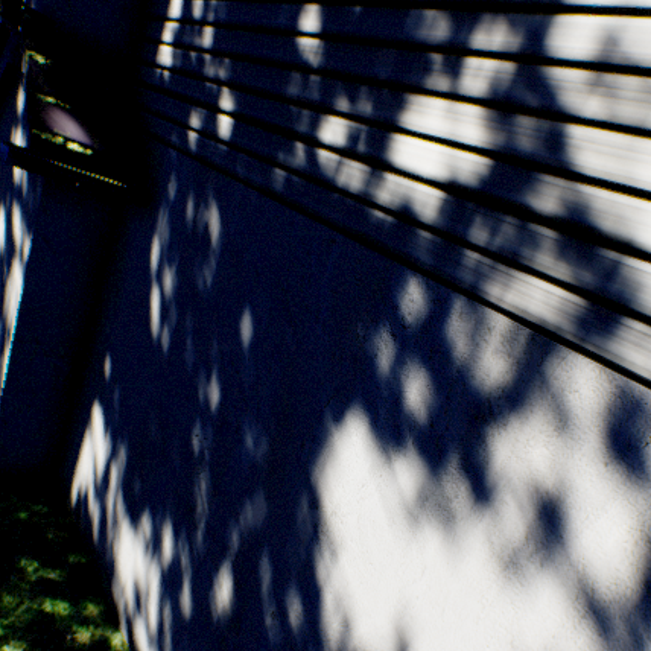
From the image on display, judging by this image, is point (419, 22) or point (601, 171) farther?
point (419, 22)

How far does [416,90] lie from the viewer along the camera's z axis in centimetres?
225

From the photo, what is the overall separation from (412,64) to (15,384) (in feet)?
14.0

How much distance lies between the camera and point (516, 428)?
1687 mm

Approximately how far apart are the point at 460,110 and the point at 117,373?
341 centimetres

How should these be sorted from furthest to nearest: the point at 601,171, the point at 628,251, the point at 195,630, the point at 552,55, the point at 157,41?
the point at 157,41
the point at 195,630
the point at 552,55
the point at 601,171
the point at 628,251

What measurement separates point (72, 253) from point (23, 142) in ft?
3.62

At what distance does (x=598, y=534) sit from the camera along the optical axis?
1.44 m

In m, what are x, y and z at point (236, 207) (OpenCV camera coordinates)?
(-0.54, -0.71, 3.18)

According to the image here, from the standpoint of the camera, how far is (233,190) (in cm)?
323

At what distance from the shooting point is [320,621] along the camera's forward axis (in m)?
2.22

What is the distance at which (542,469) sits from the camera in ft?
5.24

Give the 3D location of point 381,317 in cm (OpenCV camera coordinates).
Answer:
(26, -3, 222)

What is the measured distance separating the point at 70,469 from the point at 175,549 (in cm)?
217

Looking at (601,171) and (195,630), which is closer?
(601,171)

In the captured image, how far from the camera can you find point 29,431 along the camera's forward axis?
15.7ft

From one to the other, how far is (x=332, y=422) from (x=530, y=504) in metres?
1.01

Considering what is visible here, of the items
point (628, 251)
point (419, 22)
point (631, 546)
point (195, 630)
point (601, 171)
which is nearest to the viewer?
point (631, 546)

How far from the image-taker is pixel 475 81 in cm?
204

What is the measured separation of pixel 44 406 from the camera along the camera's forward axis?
15.7 ft

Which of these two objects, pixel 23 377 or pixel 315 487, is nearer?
pixel 315 487

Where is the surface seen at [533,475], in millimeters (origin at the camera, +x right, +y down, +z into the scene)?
(728, 528, 1617)

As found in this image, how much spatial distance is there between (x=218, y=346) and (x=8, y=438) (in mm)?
2947
